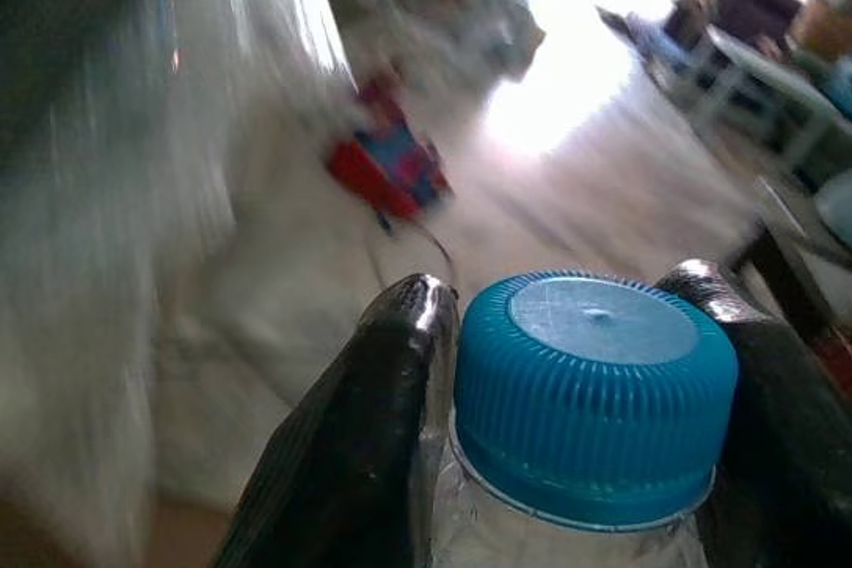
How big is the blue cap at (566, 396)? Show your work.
True size: about 2.8 cm
Edges: (458, 377), (725, 425)
Apparent size = sqrt((725 - 458)^2 + (425 - 377)^2) = 271 px
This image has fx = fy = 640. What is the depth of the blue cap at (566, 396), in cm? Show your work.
Depth = focal length * true size / apparent size = 640 * 2.8 / 271 = 6.6 cm
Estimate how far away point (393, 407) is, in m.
0.061
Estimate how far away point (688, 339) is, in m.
0.068
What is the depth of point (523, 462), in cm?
6.4
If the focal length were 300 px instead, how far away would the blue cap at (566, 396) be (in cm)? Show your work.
Depth = focal length * true size / apparent size = 300 * 2.8 / 271 = 3.1 cm
